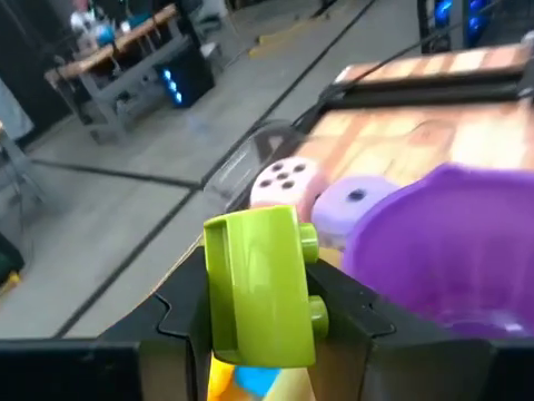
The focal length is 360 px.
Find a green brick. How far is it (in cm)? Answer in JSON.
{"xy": [257, 286], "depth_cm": 7.7}
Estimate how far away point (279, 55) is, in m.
3.737
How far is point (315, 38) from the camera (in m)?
3.659
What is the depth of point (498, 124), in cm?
49.3
